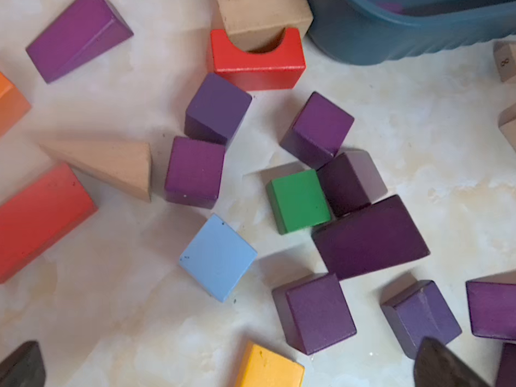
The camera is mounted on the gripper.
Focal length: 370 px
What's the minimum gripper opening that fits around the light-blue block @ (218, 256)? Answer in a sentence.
The physical width of the light-blue block @ (218, 256) comes out to 3 centimetres.
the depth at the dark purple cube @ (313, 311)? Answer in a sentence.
Looking through the camera, the dark purple cube @ (313, 311) is about 18 centimetres away.
